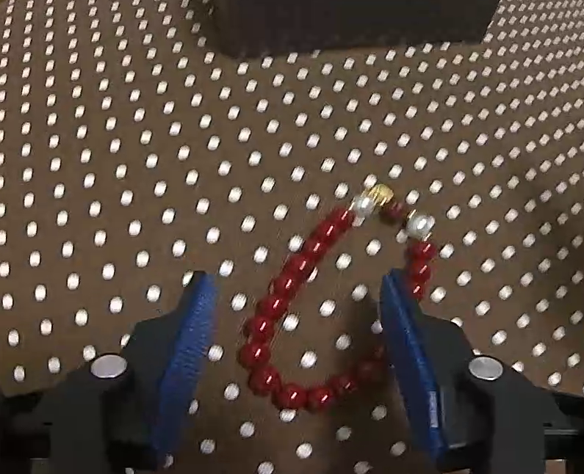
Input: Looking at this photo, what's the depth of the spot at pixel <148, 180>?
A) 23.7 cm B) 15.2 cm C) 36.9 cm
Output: B
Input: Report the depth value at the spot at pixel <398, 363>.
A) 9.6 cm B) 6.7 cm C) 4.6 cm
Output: A
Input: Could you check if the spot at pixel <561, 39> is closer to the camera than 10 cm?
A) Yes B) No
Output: B
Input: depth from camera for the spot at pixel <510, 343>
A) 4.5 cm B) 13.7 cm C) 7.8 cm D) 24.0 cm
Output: B
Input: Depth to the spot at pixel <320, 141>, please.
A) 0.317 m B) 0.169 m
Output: B
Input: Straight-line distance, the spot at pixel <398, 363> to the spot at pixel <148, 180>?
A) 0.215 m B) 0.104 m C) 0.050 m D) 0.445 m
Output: B
